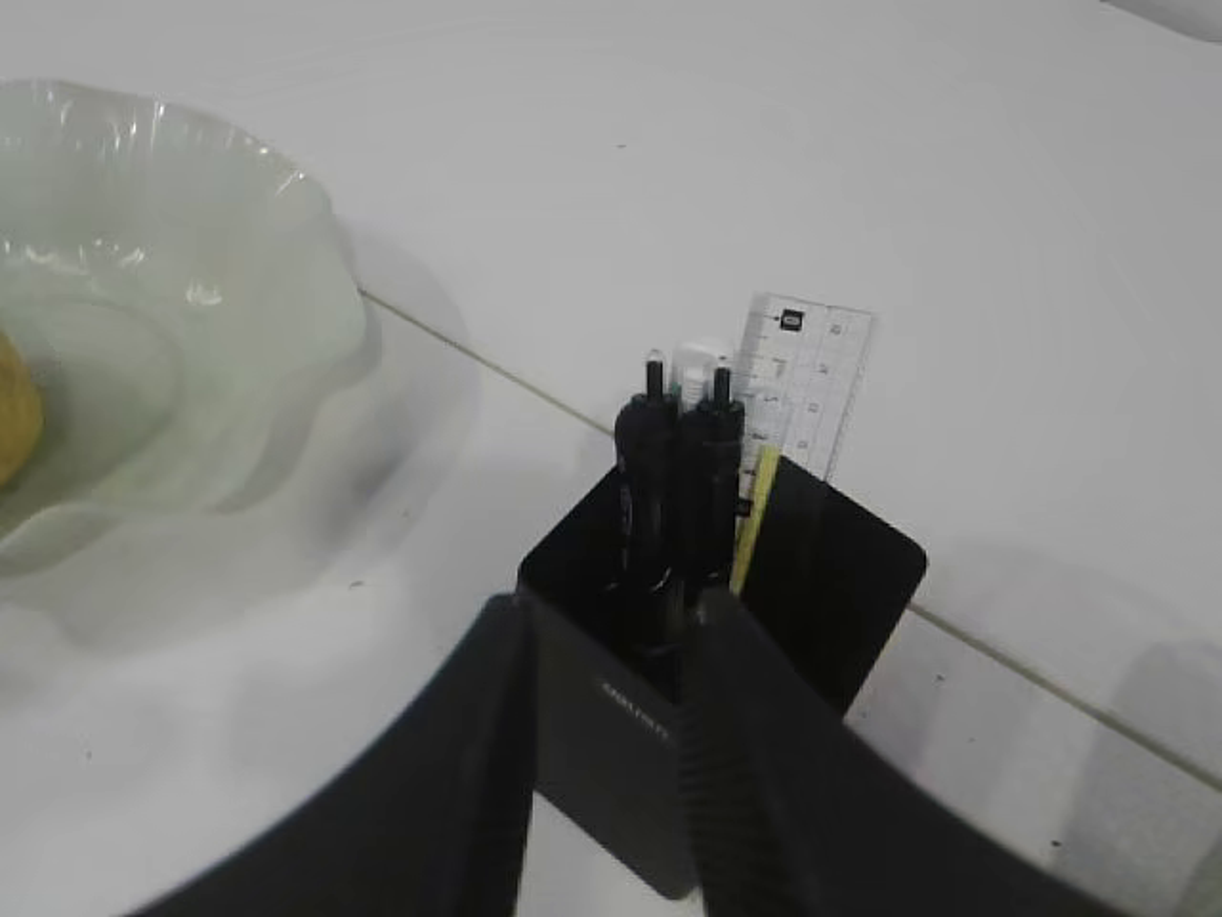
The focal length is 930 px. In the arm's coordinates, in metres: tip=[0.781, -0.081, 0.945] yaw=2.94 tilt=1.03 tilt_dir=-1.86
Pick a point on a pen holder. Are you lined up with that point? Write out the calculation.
Pen holder: at (608, 736)
Where the gripper would land if it went straight down: (498, 865)
Offset right in the picture ≈ 0.020 m
Offset up in the picture ≈ 0.017 m
Picture right, in the arm's axes = (cos(yaw), sin(yaw)) = (cos(2.94), sin(2.94)) = (-0.980, 0.200)
Picture up, in the arm's axes = (-sin(yaw), cos(yaw)) = (-0.200, -0.980)
Move = offset right × picture right + offset up × picture up = 0.020 × (-0.980, 0.200) + 0.017 × (-0.200, -0.980) = (-0.023, -0.013) m
New position = tip + move = (0.781, -0.081) + (-0.023, -0.013) = (0.758, -0.094) m
Length of the move = √((-0.023)² + (-0.013)²) = 0.026 m
Lined up (within 0.02 m)? 0.026 ≥ 0.02, so no
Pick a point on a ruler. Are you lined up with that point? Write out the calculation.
Ruler: at (802, 383)
Where the gripper would land if it went straight down: (498, 865)
Offset right in the picture ≈ 0.060 m
Offset up in the picture ≈ 0.088 m
Picture right, in the arm's axes = (cos(yaw), sin(yaw)) = (cos(2.94), sin(2.94)) = (-0.980, 0.200)
Picture up, in the arm's axes = (-sin(yaw), cos(yaw)) = (-0.200, -0.980)
Move = offset right × picture right + offset up × picture up = 0.060 × (-0.980, 0.200) + 0.088 × (-0.200, -0.980) = (-0.076, -0.074) m
New position = tip + move = (0.781, -0.081) + (-0.076, -0.074) = (0.705, -0.155) m
Length of the move = √((-0.076)² + (-0.074)²) = 0.106 m
Lined up (within 0.02 m)? 0.106 ≥ 0.02, so no
